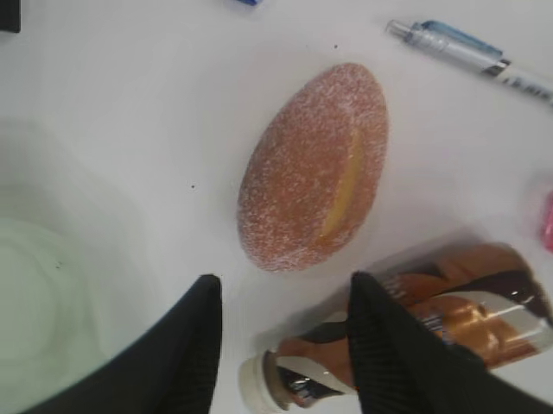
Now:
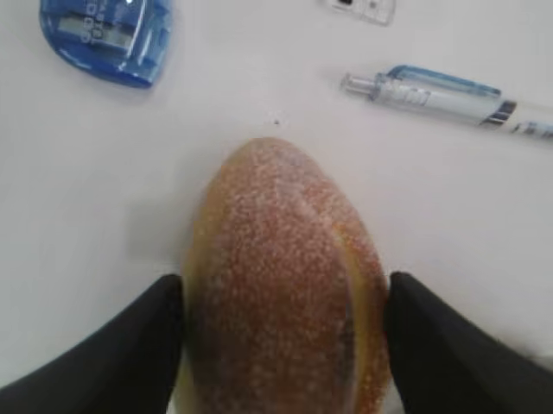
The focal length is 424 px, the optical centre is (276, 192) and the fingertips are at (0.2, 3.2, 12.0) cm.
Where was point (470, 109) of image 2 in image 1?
[475, 60]
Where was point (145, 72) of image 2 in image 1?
out of view
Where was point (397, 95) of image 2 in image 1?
[424, 40]
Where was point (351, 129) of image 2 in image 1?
[387, 60]
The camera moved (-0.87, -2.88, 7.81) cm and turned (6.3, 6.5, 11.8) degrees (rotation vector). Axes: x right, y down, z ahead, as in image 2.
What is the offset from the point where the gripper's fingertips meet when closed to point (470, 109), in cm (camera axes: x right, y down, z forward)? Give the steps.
Same point in image 1: (475, 60)
Lens distortion: small
Corrected for the turn = (475, 60) rotated by (-6.3, -6.5, -11.8) degrees = (390, 84)
Parallax in x = 390 - 470 = -80 px
Pixels from centre = 390 - 276 = 114 px
Depth = (focal length · move right - pixels from centre · move ahead) / parallax = (424 · (-0.87) - 114 · 7.81) / (-80) = (-368.88 - 890.34) / (-80) = -1259.22 / (-80) = 15.7 cm
Right of the camera = (x - centre x) · depth / focal length = (470 - 276) · 15.7 / 424 = 7.2 cm
Down from the camera = (y - centre y) · depth / focal length = (109 - 192) · 15.7 / 424 = -3.1 cm
Offset = (right, down, depth) - fingertips = (7.2, -3.1, 15.7) - (0.2, 3.2, 12.0) = (7.0, -6.3, 3.7) cm
Between the fingers? no
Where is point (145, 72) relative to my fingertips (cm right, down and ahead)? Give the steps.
Same point in image 1: out of view, so can't triangulate
Depth ≈ 14.9 cm
Right of the camera = (x - centre x) · depth / focal length = (145 - 276) · 14.9 / 424 = -4.6 cm
Down from the camera = (y - centre y) · depth / focal length = (72 - 192) · 14.9 / 424 = -4.2 cm
Offset = (right, down, depth) - fingertips = (-4.6, -4.2, 14.9) - (0.2, 3.2, 12.0) = (-4.8, -7.4, 2.9) cm
Between the fingers? no
